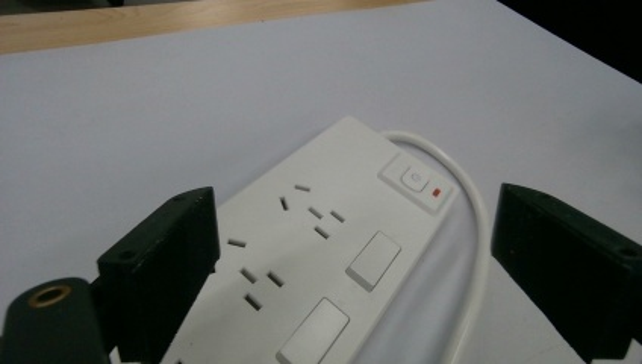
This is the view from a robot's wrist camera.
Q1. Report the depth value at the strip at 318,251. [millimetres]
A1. Depth: 148 mm.

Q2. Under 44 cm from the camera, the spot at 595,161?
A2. yes

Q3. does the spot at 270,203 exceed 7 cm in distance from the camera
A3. yes

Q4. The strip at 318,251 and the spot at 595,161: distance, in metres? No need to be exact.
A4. My estimate is 0.28 m.

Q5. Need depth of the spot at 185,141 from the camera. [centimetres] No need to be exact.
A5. It's roughly 21 cm from the lens.

